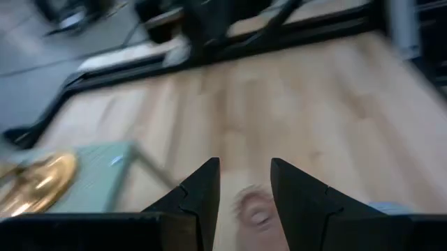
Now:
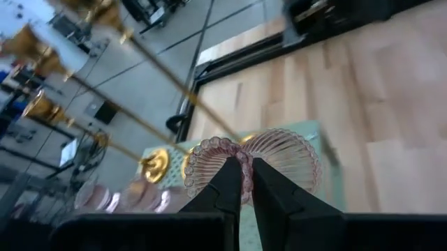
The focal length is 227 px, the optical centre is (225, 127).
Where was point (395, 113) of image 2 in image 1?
[248, 144]
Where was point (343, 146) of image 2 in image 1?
hidden
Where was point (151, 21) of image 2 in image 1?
[63, 26]
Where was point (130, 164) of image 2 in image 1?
out of view
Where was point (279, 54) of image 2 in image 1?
[160, 73]
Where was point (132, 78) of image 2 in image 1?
[22, 82]
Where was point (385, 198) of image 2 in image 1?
[221, 237]
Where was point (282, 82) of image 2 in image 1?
[156, 102]
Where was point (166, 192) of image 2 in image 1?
out of view
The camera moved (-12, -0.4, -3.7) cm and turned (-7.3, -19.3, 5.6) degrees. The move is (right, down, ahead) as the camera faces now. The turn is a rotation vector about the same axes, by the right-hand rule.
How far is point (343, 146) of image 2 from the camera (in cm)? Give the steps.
Same point in image 1: hidden, so can't triangulate
Depth ≈ 37.0 cm
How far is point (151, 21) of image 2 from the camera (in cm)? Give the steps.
Same point in image 1: (63, 26)
Lens distortion: small
With the camera's turn undone = (63, 26) rotated by (7.3, 19.3, -5.6) degrees = (145, 21)
Disparity in x = 145 − 151 = -6 px, too small to triangulate
Depth ≈ 398.7 cm
